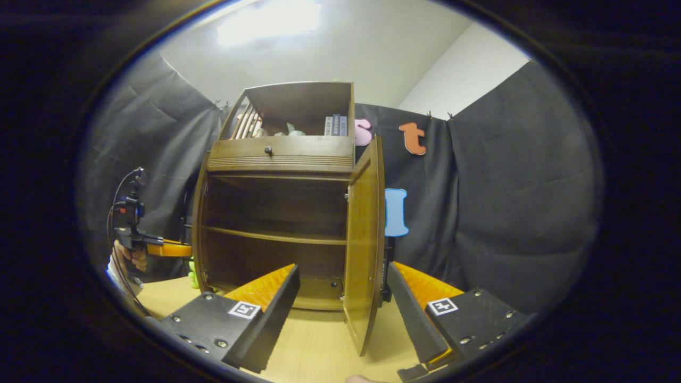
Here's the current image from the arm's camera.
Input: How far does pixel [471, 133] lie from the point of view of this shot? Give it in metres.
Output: Its depth is about 0.802 metres.
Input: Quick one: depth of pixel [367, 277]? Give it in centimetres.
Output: The camera is 25.1 centimetres from pixel [367, 277].
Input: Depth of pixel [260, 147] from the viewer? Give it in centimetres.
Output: Its depth is about 50.6 centimetres.
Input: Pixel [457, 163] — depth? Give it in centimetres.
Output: Roughly 93.6 centimetres from the viewpoint.
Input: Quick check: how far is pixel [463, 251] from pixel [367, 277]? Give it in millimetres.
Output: Around 902 millimetres, point to point.
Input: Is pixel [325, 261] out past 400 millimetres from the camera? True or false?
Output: True
